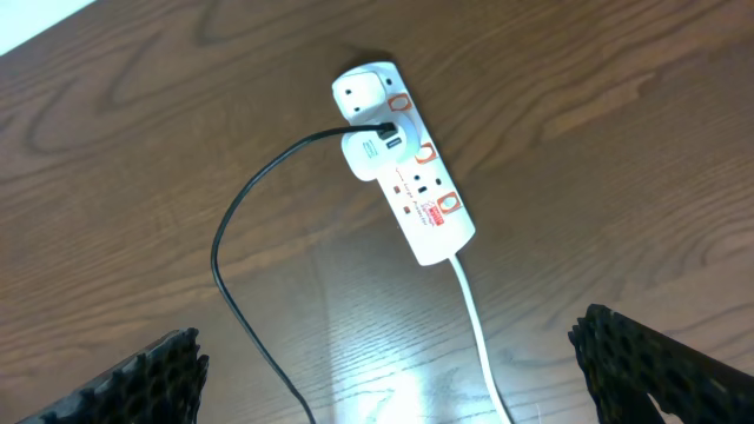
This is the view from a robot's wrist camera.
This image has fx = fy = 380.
<question>Determine the left-right offset of the white adapter @ x=396, y=158 from the fingertips. Answer in a sentence.</question>
<answer>In the left-right direction, the white adapter @ x=396, y=158 is displaced from the claw by 19mm to the right.</answer>
<question>How far does the TCP still need to travel forward to reach the level of the white adapter @ x=396, y=158? Answer in a sentence.</question>
<answer>The approach-axis offset between the TCP and the white adapter @ x=396, y=158 is 258mm.</answer>
